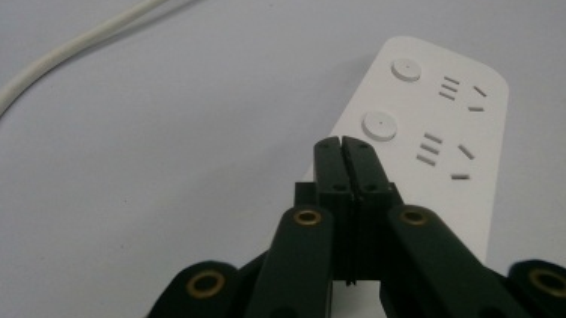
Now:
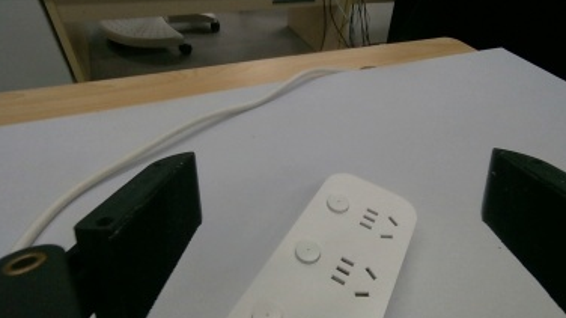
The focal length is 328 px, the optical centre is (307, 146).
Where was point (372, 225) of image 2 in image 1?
[455, 95]
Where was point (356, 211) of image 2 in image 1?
[431, 80]
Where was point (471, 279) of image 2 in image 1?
[562, 165]
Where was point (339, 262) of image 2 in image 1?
[423, 139]
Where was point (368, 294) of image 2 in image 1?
[467, 177]
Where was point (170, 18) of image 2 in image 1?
out of view
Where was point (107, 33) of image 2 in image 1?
out of view
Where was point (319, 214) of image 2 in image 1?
[385, 82]
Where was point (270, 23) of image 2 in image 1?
out of view
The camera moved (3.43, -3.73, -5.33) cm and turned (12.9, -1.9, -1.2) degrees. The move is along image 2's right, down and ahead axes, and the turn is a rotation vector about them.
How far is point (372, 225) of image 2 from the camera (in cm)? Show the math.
Match in image 1: (455, 95)
Lens distortion: small
Corrected for the turn = (455, 95) rotated by (-12.9, 1.9, 1.2) degrees = (467, 172)
Parallax in x = 467 − 372 = 95 px
Pixels from centre = 467 − 307 = 160 px
Depth = (focal length × move right − pixels from centre × move ahead) / parallax = (328 × 3.43 − 160 × (-5.33)) / 95 = (1125.04 − (-852.8)) / 95 = 1977.84 / 95 = 20.8 cm
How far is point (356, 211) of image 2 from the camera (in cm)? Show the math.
Match in image 1: (431, 80)
Lens distortion: small
Corrected for the turn = (431, 80) rotated by (-12.9, 1.9, 1.2) degrees = (442, 157)
Parallax in x = 442 − 356 = 86 px
Pixels from centre = 442 − 307 = 135 px
Depth = (focal length × move right − pixels from centre × move ahead) / parallax = (328 × 3.43 − 135 × (-5.33)) / 86 = (1125.04 − (-719.55)) / 86 = 1844.59 / 86 = 21.4 cm
